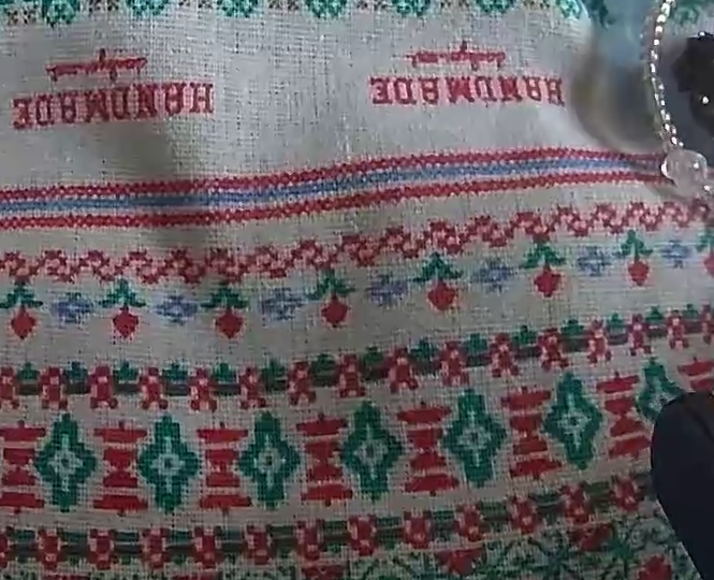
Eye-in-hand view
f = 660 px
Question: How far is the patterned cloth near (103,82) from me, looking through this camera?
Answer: Looks like 141mm.

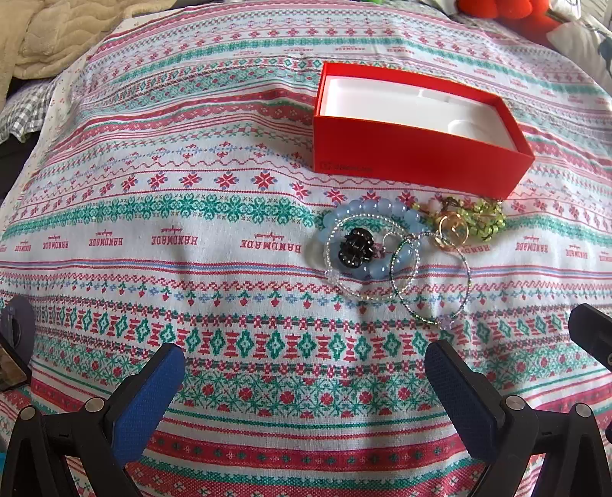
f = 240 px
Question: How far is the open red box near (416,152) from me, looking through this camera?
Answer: Looks like 185mm.

